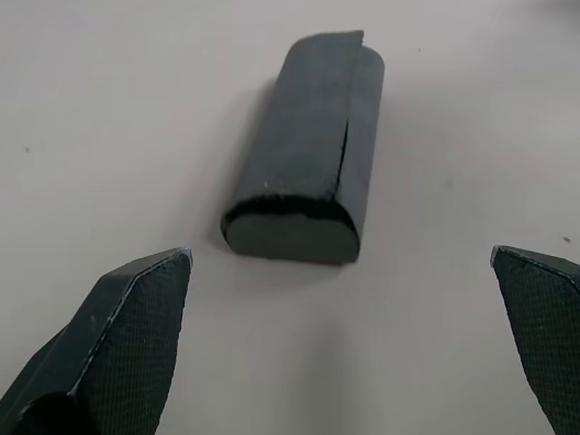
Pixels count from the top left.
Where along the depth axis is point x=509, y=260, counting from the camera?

approximately 9.4 centimeters

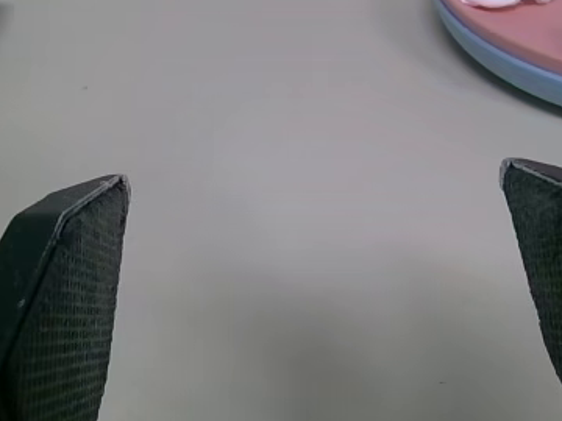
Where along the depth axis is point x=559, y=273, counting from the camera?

approximately 8.6 centimeters

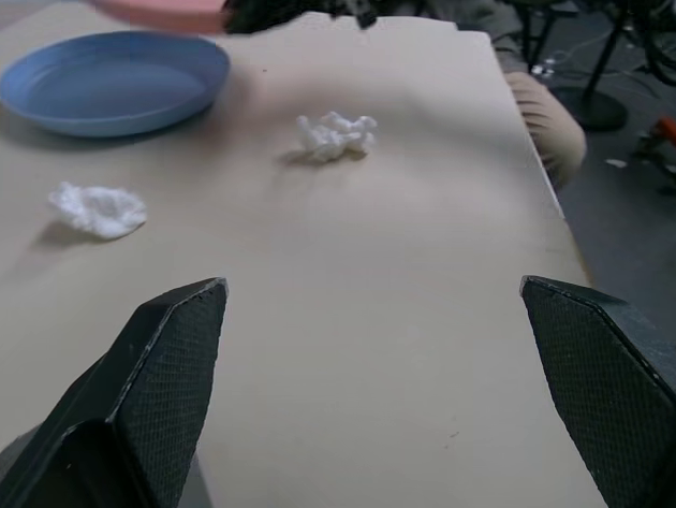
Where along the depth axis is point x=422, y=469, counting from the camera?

approximately 16.7 centimeters

